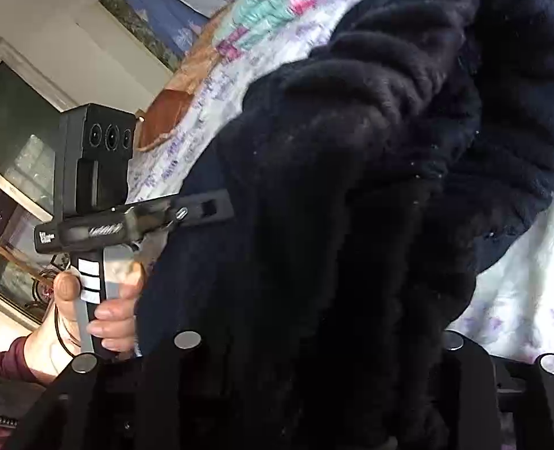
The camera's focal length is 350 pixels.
Who's farther from the camera here, pixel (229, 85) or pixel (531, 310)? Answer in a sentence. Comparing how far pixel (229, 85) and pixel (531, 310) are from the camera, the farther is pixel (229, 85).
Who is nearer to the camera, pixel (315, 1) or pixel (188, 22)? Answer in a sentence. In the comparison between pixel (315, 1) and pixel (188, 22), the closer to the camera is pixel (315, 1).
Distance, pixel (188, 22) to pixel (531, 310)? Answer in a sentence. The 3D distance between pixel (188, 22) and pixel (531, 310) comes to 1659 millimetres.
